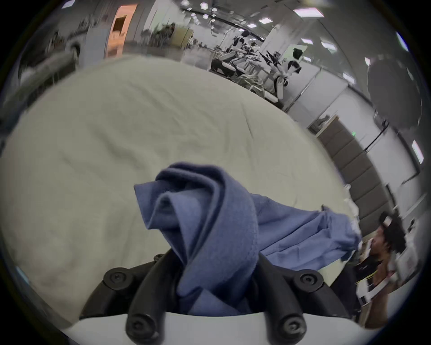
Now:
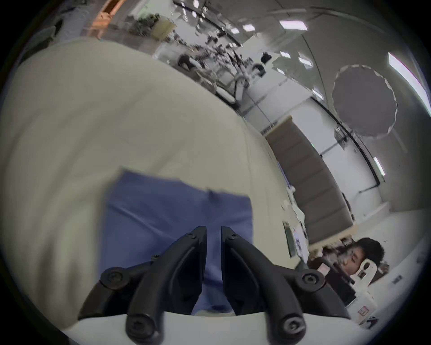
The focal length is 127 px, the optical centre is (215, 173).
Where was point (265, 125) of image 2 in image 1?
[310, 122]
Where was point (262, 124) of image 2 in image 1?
[306, 121]
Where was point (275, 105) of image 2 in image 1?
[315, 99]
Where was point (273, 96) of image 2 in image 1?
[311, 90]
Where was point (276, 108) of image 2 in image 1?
[317, 102]
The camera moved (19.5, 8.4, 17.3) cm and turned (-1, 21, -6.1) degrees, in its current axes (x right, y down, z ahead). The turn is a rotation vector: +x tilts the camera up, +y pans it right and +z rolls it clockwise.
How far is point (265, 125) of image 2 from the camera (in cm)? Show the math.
In image 1: (310, 122)
Lens distortion: too large to triangulate
Depth ≈ 286.7 cm
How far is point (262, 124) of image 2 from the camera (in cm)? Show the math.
In image 1: (306, 121)
Lens distortion: too large to triangulate
Depth ≈ 297.4 cm
